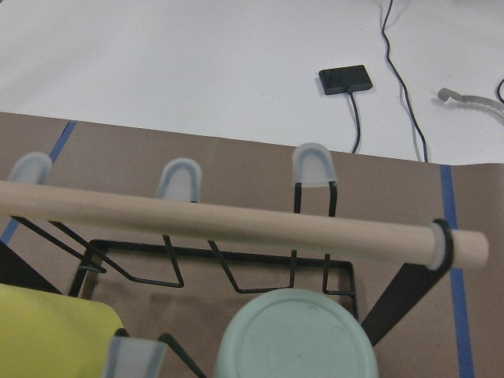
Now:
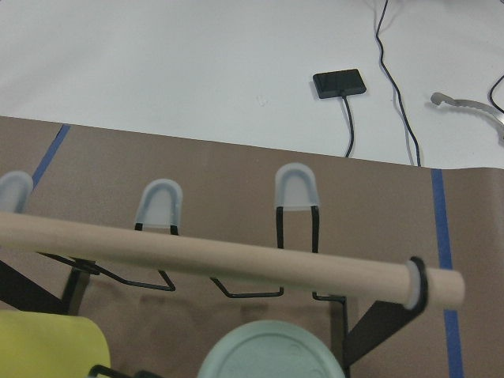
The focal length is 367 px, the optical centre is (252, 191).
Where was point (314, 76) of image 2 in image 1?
[320, 72]
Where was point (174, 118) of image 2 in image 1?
[180, 114]
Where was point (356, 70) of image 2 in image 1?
[362, 66]
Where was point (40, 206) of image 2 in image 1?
hidden
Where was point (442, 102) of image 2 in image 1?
[449, 98]
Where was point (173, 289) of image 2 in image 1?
[182, 285]
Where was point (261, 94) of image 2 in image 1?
[266, 90]
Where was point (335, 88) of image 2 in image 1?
[341, 85]
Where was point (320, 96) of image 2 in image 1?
[326, 93]
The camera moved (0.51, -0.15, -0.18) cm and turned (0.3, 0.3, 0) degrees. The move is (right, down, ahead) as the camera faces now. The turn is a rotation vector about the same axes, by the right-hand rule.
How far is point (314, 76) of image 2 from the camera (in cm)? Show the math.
In image 1: (320, 72)
Lens distortion: small
Without the rotation = (320, 72) rotated by (-0.3, -0.3, 0) degrees = (318, 74)
Shift in x = 318 - 314 = 4 px, too small to triangulate
Depth by eye ≈ 57.9 cm
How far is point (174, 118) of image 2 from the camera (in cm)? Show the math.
In image 1: (180, 114)
Lens distortion: small
Without the rotation = (180, 114) rotated by (-0.3, -0.3, 0) degrees = (178, 116)
Shift in x = 178 - 174 = 4 px, too small to triangulate
Depth by eye ≈ 55.6 cm
